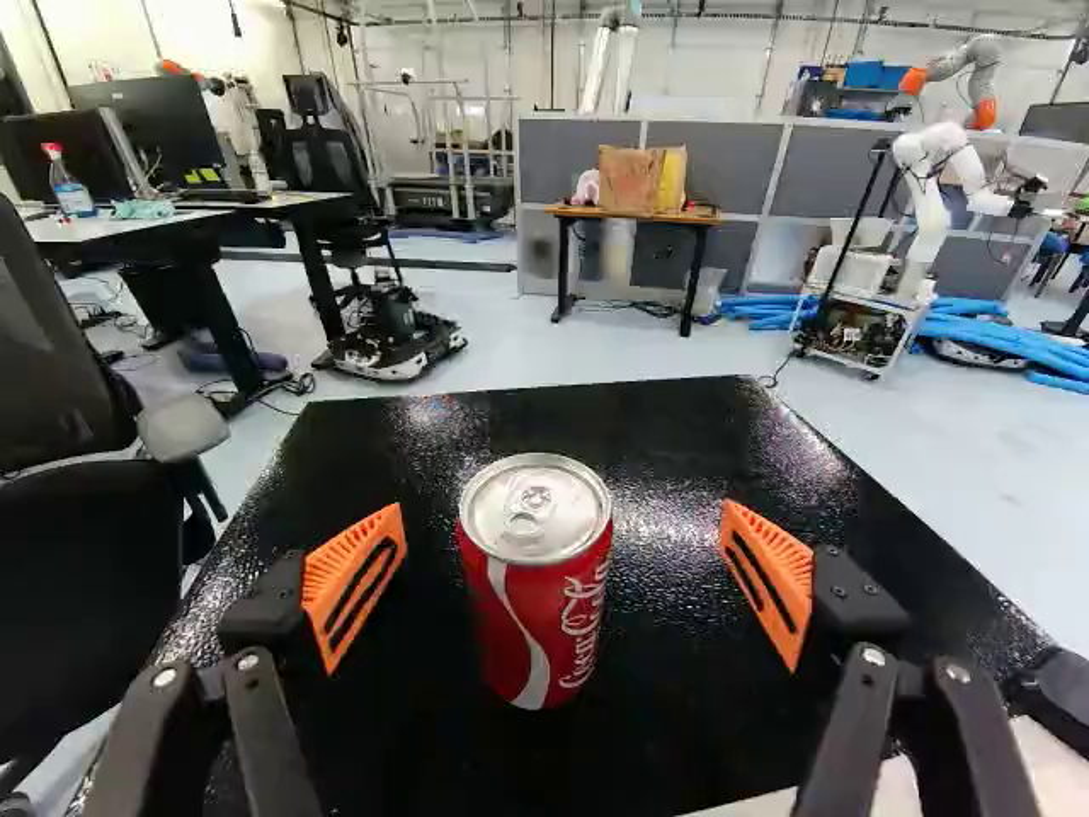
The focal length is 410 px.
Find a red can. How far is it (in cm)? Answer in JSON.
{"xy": [535, 511], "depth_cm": 14.2}
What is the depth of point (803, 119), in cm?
236.0
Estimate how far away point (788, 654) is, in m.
0.129
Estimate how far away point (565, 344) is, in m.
2.531
